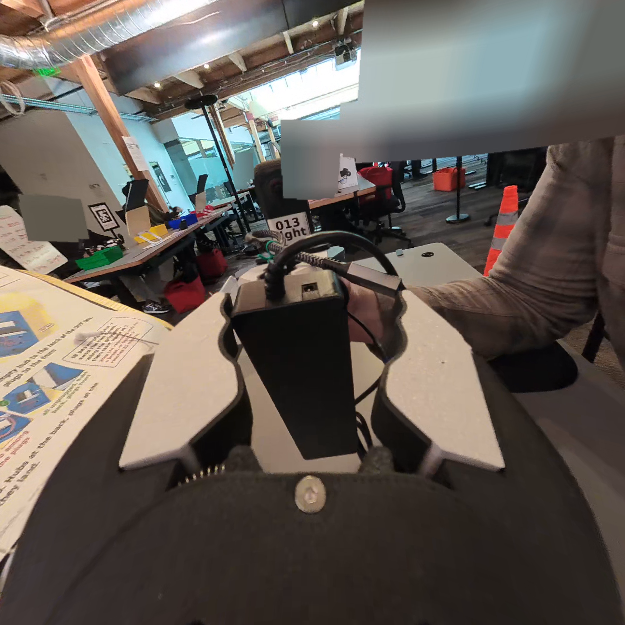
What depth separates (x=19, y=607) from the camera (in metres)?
0.040

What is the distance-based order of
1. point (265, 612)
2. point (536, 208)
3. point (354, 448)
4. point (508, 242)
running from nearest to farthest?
1. point (265, 612)
2. point (354, 448)
3. point (536, 208)
4. point (508, 242)

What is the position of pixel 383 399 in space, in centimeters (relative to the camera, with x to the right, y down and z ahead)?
(1.9, 2.4, 7.1)

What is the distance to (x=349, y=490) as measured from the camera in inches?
1.94

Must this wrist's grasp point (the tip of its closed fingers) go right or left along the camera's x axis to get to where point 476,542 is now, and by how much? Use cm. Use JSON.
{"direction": "right", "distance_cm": 2.6}

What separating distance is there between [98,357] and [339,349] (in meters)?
0.298

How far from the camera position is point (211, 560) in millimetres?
41

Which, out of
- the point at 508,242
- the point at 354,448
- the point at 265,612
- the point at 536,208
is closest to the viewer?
the point at 265,612

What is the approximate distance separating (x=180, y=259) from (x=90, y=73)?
268.9 centimetres

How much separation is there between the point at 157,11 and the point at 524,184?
13.141 ft

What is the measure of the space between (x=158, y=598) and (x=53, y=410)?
0.943ft

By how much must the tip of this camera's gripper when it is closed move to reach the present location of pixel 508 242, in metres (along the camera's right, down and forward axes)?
(0.250, -0.078, 0.191)

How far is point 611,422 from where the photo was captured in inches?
11.47

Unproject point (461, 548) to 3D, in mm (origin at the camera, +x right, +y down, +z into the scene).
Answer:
(24, 38, 43)

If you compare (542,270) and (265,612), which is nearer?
(265,612)

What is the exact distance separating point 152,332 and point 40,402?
0.124 meters

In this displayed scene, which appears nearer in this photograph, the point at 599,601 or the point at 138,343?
the point at 599,601

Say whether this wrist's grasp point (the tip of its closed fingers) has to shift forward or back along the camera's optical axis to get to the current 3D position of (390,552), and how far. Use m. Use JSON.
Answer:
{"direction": "back", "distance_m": 0.100}

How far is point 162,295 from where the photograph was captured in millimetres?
2970

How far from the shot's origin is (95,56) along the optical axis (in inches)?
146.24

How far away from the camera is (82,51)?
2953 millimetres

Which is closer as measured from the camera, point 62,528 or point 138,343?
point 62,528

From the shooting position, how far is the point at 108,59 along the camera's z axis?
3443 millimetres

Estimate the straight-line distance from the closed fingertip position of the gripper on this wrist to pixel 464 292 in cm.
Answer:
27.7

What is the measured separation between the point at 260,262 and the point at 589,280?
36.0cm

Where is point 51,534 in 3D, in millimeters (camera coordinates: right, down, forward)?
(-47, 40, 47)

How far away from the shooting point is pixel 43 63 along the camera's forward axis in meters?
2.963
